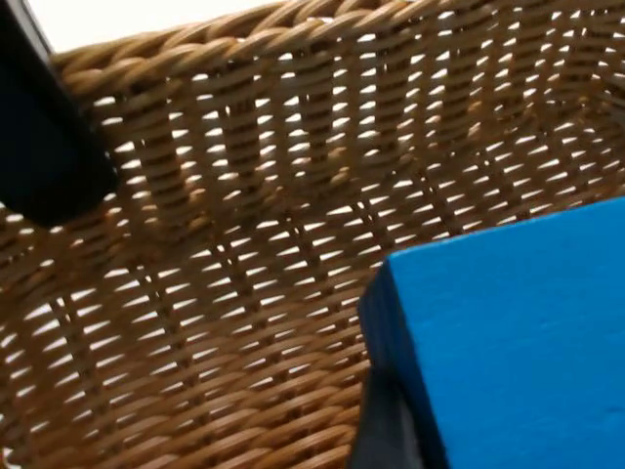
Operator: closest to cam between pixel (54,83) and pixel (434,383)?
(A) pixel (434,383) (B) pixel (54,83)
Robot: A
Operator: Camera-to-blue cube at (507,332) range?
(A) 3 cm (B) 6 cm (C) 16 cm (D) 10 cm
Robot: D
Operator: Where along the depth axis is pixel (560,264), counting from the camera?
(A) 17 cm (B) 29 cm (C) 6 cm (D) 10 cm
Robot: D
Operator: What distance is pixel (560,275) from the camera at?
(A) 18 cm (B) 31 cm (C) 53 cm (D) 10 cm
Robot: D
